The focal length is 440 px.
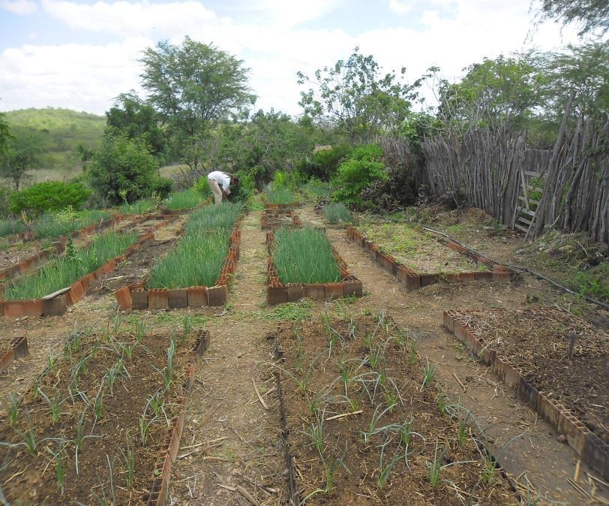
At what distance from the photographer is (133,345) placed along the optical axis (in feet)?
10.8

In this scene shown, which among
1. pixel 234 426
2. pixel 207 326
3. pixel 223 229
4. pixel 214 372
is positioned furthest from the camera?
pixel 223 229

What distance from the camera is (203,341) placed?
361 centimetres

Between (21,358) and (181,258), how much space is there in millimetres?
2046

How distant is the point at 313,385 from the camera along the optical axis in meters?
2.86

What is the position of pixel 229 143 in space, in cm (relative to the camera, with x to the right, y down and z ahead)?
(-283, -414, 1688)

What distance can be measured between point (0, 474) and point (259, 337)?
2113 mm

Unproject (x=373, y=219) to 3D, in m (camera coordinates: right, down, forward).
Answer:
(1.45, -0.70, 9.38)

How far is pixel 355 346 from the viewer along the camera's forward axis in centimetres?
335

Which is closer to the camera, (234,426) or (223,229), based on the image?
(234,426)

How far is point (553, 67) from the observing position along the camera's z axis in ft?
40.0

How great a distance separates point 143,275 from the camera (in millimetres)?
5574

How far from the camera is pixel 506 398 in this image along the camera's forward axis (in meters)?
2.84

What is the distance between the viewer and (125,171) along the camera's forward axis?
1398cm

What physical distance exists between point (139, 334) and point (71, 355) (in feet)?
1.57

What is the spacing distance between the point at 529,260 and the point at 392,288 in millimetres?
2071

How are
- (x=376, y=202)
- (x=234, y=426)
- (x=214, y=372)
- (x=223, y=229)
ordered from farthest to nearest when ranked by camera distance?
(x=376, y=202) → (x=223, y=229) → (x=214, y=372) → (x=234, y=426)

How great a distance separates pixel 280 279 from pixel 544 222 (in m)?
4.25

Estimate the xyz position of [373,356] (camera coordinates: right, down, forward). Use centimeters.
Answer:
(47, 71, 303)

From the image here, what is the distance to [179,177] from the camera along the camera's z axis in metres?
18.8

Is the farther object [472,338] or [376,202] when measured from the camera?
[376,202]

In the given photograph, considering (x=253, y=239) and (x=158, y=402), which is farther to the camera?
(x=253, y=239)

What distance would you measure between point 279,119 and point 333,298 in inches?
588
